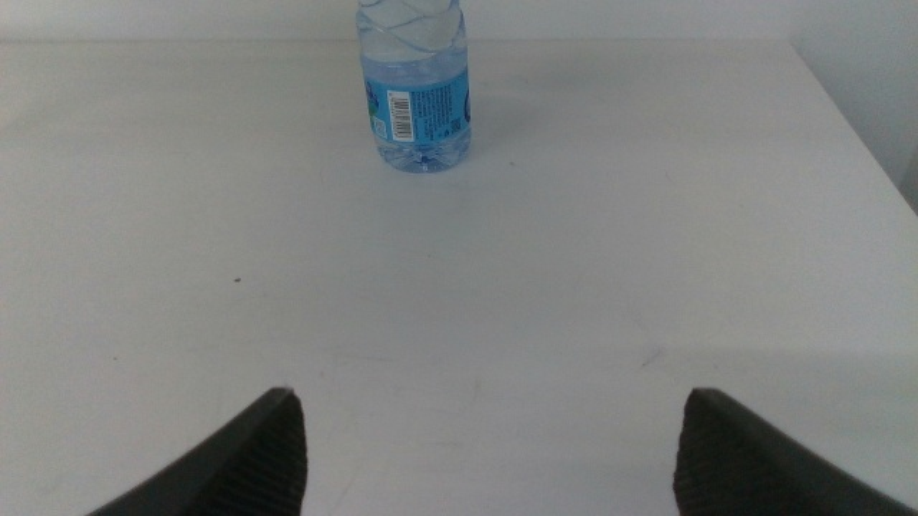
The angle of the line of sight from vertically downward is 50°.
